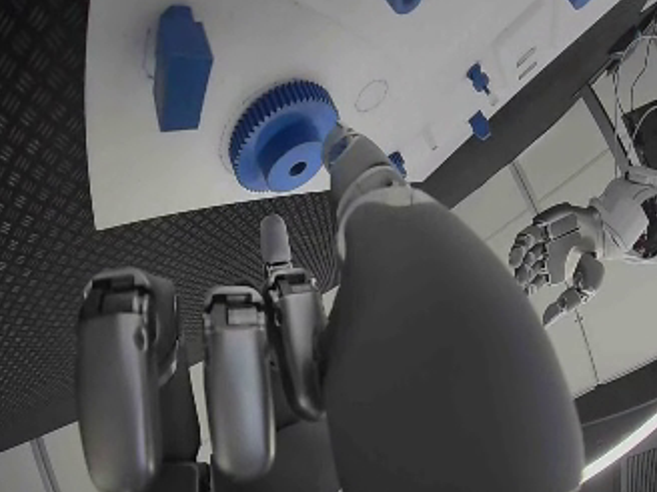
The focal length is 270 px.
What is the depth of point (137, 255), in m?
0.140
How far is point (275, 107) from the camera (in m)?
0.106
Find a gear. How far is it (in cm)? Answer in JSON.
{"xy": [285, 137], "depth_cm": 11.7}
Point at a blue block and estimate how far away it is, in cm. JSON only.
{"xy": [181, 69], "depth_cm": 5.3}
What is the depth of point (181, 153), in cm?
10.3
